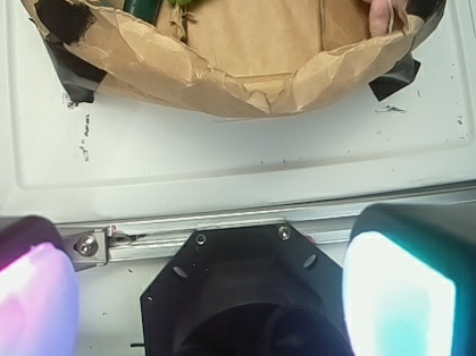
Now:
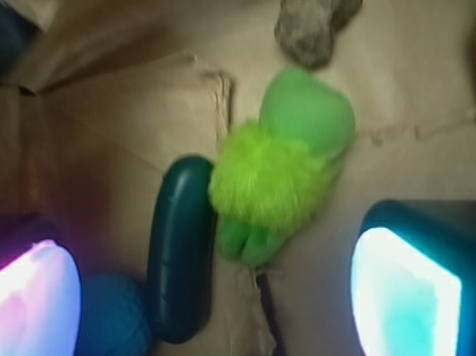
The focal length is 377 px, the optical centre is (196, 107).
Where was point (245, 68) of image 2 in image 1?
out of view
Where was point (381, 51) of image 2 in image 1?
out of view
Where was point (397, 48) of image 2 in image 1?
out of view
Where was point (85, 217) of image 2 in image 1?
out of view
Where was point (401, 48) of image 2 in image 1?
out of view
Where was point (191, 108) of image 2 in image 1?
out of view
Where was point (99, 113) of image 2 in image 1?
out of view
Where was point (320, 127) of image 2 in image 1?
out of view
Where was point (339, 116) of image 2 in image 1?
out of view
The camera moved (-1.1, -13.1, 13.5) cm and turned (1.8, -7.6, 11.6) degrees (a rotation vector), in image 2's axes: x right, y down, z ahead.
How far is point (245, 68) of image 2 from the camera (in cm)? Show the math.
Same point in image 1: out of view, so can't triangulate
Depth ≈ 17.5 cm
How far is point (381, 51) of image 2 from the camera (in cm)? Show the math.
Same point in image 1: out of view, so can't triangulate
Depth ≈ 16.4 cm
